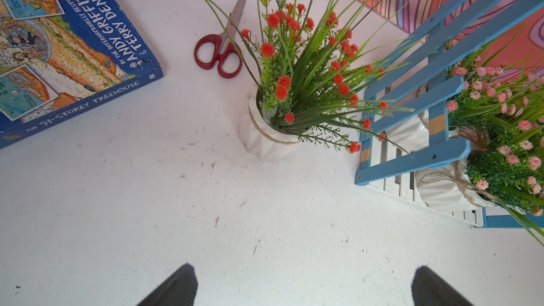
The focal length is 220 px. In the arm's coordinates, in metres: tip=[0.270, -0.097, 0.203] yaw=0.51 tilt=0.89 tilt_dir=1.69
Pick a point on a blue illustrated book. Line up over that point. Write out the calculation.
Blue illustrated book: at (52, 43)
Where the gripper would land: (232, 250)
Error right in the picture ≈ -0.196 m
Error up in the picture ≈ 0.186 m
Picture right, in the arm's axes = (cos(yaw), sin(yaw)) = (cos(0.51), sin(0.51)) = (0.873, 0.488)
Picture up, in the arm's axes = (-sin(yaw), cos(yaw)) = (-0.488, 0.873)
Move = error right × picture right + error up × picture up = -0.196 × (0.873, 0.488) + 0.186 × (-0.488, 0.873) = (-0.262, 0.067) m
New position = tip + move = (0.270, -0.097) + (-0.262, 0.067) = (0.008, -0.030) m
Distance to move = √((-0.262)² + 0.067²) = 0.270 m
Lined up before the move (within 0.02 m)? 0.270 ≥ 0.02, so no
